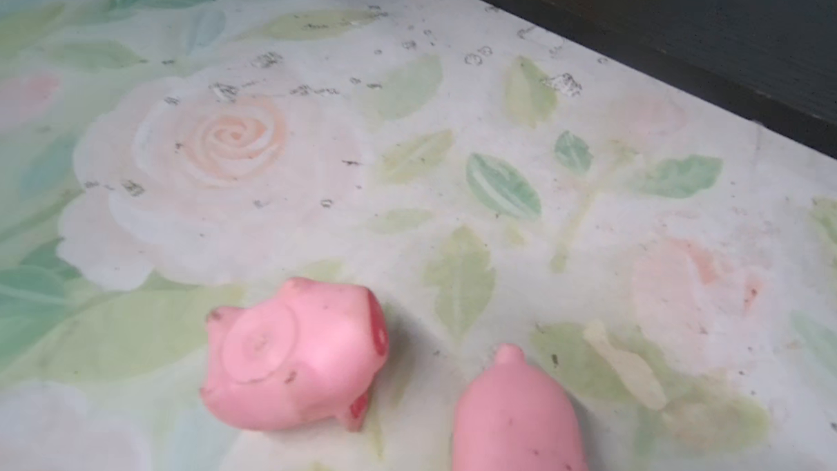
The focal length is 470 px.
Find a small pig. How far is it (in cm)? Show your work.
Pixel: (298, 353)
Edge pixels: (209, 353), (386, 355)
Apparent span = sqrt((386 - 209)^2 + (355 - 353)^2) = 177 px
Physical span ≈ 4.0 cm
Depth = focal length * physical span / apparent span = 470 * 4.0 / 177 = 10.6 cm
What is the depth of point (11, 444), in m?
0.119
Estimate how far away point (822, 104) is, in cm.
17.7
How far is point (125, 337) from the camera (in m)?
0.135
